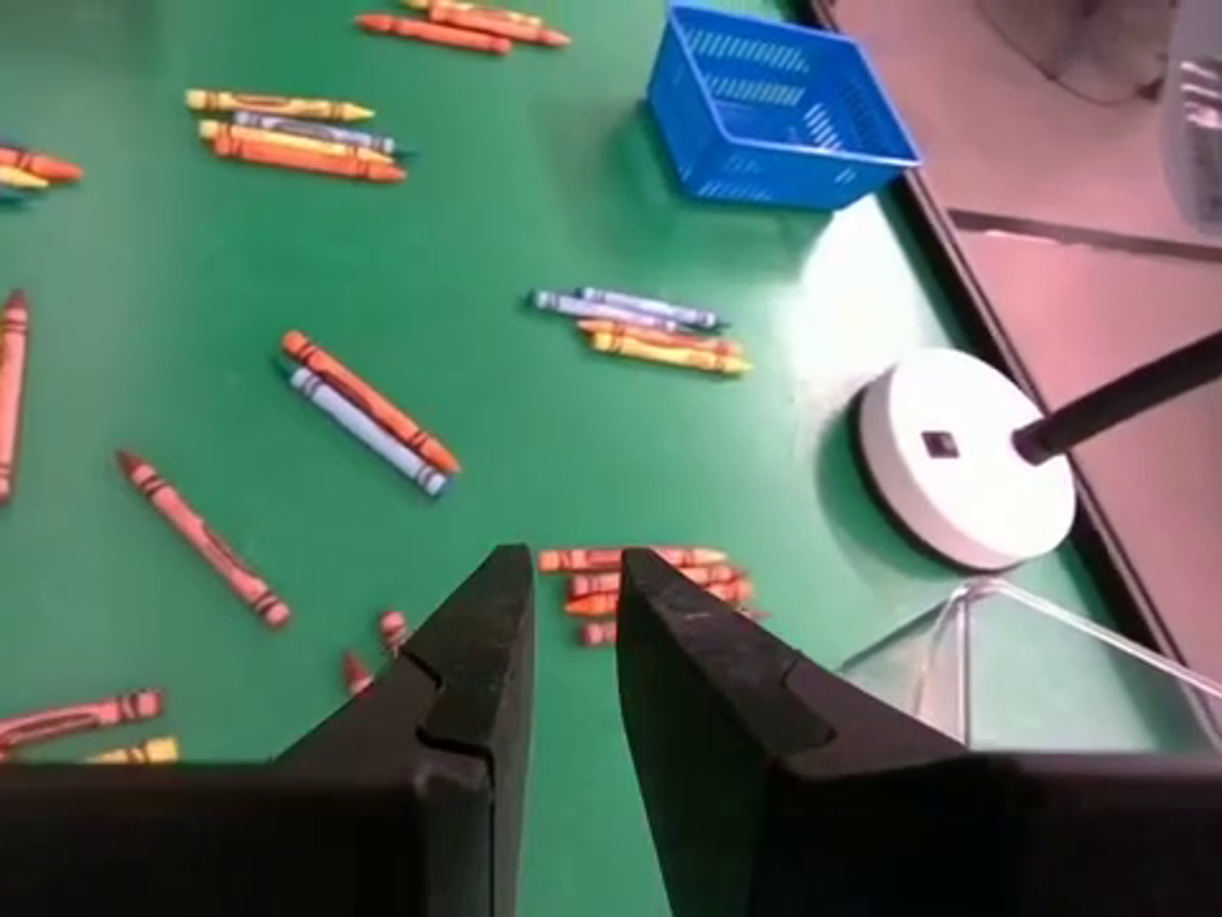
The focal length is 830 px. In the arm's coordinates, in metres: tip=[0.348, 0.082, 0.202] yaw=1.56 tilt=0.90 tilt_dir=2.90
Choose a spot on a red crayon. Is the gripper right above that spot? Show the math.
Red crayon: at (187, 520)
Going straight down, the gripper lands at: (365, 788)
Gap right in the image ~ -0.074 m
Gap up in the image ~ 0.087 m
Image right, in the arm's axes = (cos(yaw), sin(yaw)) = (cos(1.56), sin(1.56)) = (0.011, 1.000)
Image up, in the arm's axes = (-sin(yaw), cos(yaw)) = (-1.000, 0.011)
Move = gap right * image right + gap up * image up = -0.074 * (0.011, 1.000) + 0.087 * (-1.000, 0.011) = (-0.088, -0.073) m
Goal = tip + move = (0.348, 0.082) + (-0.088, -0.073) = (0.260, 0.009) m
Length of the move = sqrt((-0.088)**2 + (-0.073)**2) = 0.114 m
Lined up (within 0.02 m)? 0.114 >= 0.02, so no
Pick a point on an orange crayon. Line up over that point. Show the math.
Orange crayon: at (44, 166)
Going straight down, the gripper lands at: (365, 788)
Gap right in the image ~ -0.161 m
Gap up in the image ~ 0.238 m
Image right, in the arm's axes = (cos(yaw), sin(yaw)) = (cos(1.56), sin(1.56)) = (0.011, 1.000)
Image up, in the arm's axes = (-sin(yaw), cos(yaw)) = (-1.000, 0.011)
Move = gap right * image right + gap up * image up = -0.161 * (0.011, 1.000) + 0.238 * (-1.000, 0.011) = (-0.240, -0.158) m
Goal = tip + move = (0.348, 0.082) + (-0.240, -0.158) = (0.108, -0.076) m
Length of the move = sqrt((-0.240)**2 + (-0.158)**2) = 0.287 m
Lined up before the move (within 0.02 m)? 0.287 >= 0.02, so no
